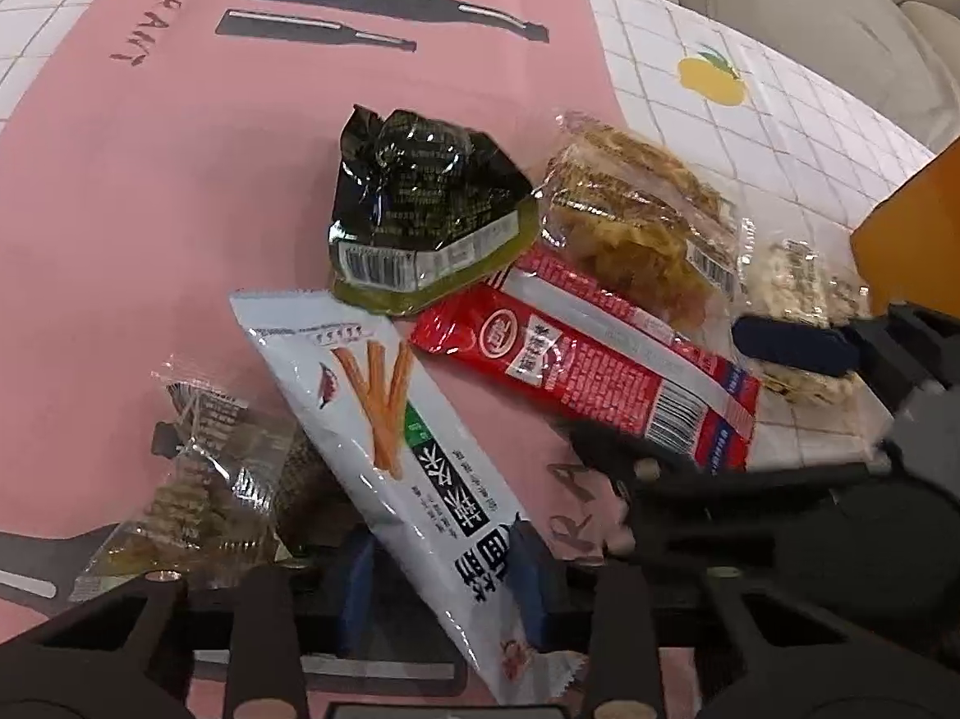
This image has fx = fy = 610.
The dark green packet less wide than 10 centimetres? True or false? true
Could you figure out which of the white stick-snack pack and the dark green packet is farther away? the dark green packet
